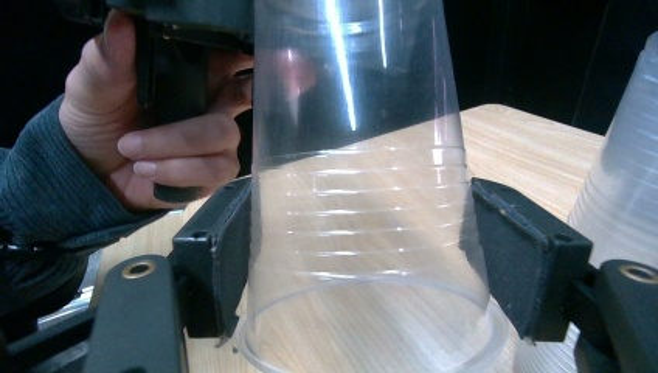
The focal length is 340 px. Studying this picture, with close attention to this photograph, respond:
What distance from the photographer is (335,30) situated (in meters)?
0.075

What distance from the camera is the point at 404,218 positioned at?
0.253 ft

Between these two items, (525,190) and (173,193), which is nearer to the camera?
(173,193)

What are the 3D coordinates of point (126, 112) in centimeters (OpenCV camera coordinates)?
(-9.7, -3.6, 16.2)

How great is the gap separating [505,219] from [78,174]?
192 mm

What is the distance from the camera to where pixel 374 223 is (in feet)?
0.252

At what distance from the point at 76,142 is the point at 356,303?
16.5 centimetres

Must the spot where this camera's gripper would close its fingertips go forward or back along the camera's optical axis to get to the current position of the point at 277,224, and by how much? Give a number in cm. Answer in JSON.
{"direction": "back", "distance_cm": 3.1}

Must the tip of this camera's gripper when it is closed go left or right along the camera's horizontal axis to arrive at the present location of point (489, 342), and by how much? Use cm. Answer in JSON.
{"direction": "right", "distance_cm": 2.9}

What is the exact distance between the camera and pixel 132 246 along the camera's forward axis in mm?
346

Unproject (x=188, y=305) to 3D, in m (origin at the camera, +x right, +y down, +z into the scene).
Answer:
(-0.031, 0.026, 0.074)

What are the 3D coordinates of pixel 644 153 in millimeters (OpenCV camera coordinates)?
(103, -11, 109)

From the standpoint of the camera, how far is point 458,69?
1.193 meters

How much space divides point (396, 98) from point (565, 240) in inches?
1.88

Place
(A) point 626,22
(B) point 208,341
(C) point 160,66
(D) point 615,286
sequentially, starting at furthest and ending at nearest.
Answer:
(A) point 626,22
(B) point 208,341
(C) point 160,66
(D) point 615,286

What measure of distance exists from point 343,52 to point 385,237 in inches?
1.68

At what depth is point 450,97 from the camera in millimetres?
84

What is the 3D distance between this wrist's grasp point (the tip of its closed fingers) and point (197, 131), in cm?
9.4

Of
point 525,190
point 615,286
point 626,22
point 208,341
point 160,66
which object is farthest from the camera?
point 626,22

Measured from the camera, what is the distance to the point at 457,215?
0.082 metres

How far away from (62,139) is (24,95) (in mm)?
618

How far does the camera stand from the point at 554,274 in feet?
0.235

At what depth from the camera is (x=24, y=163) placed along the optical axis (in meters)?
0.165

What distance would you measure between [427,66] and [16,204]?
8.07 inches

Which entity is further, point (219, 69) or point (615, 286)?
point (219, 69)

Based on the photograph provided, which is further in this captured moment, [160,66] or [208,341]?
[208,341]

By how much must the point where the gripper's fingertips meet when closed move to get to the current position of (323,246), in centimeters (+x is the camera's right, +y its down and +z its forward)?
(-1.0, 0.5, -3.5)
